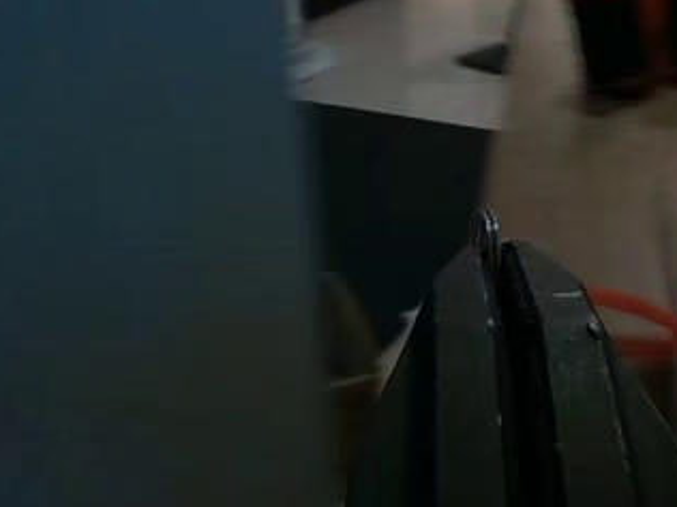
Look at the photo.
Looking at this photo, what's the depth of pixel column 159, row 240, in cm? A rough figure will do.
33cm.
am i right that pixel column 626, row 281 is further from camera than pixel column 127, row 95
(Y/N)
Y.
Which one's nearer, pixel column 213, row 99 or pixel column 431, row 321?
Pixel column 431, row 321.
